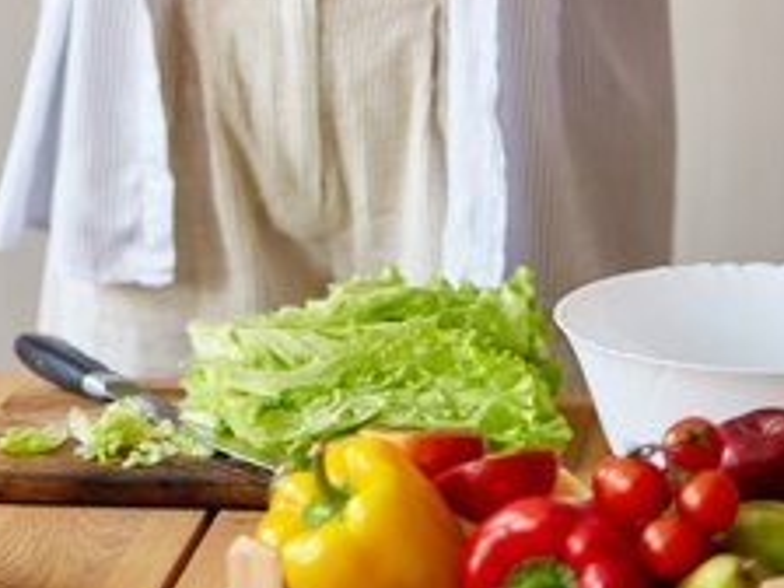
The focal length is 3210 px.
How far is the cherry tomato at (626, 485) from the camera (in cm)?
176.8
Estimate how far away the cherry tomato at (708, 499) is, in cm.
175.6
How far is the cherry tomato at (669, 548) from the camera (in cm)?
174.4
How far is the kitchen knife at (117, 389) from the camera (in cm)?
225.6
